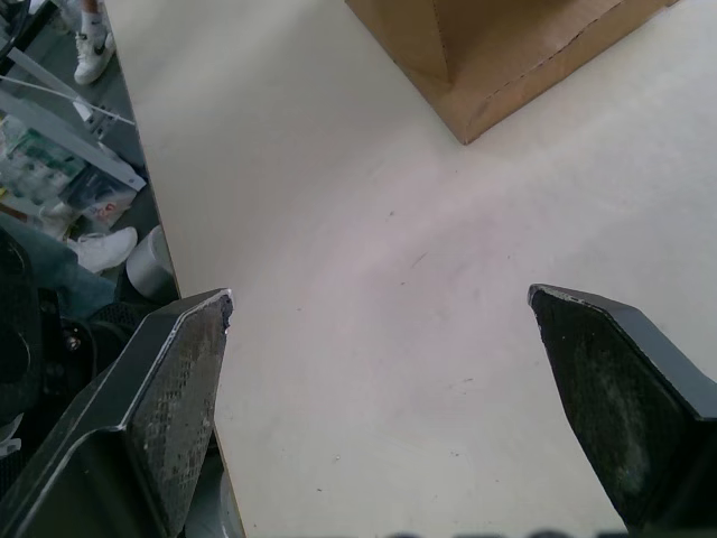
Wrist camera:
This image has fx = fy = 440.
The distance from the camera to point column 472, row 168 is 16.0 centimeters.
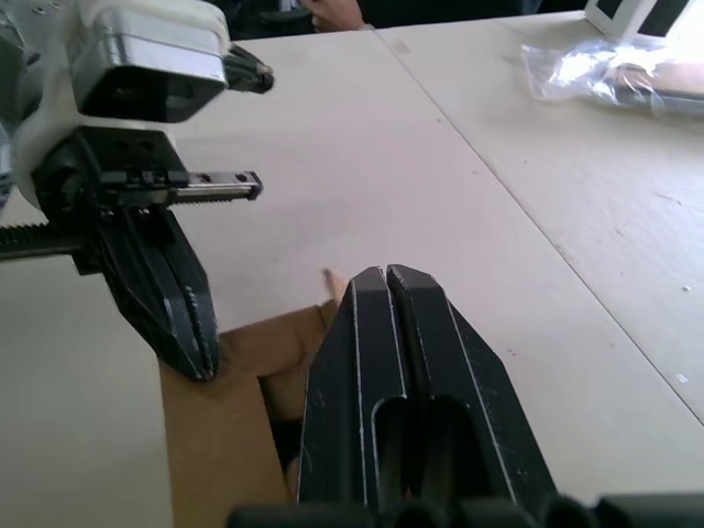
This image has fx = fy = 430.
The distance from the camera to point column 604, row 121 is 39.9 centimeters.
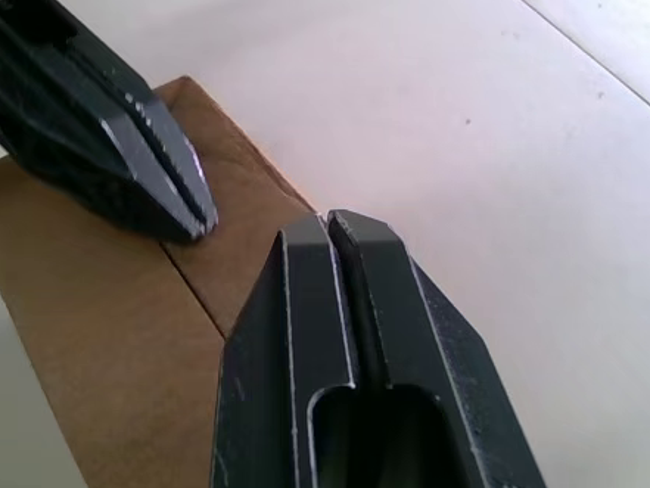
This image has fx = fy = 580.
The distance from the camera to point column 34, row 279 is 12.4 centimeters.
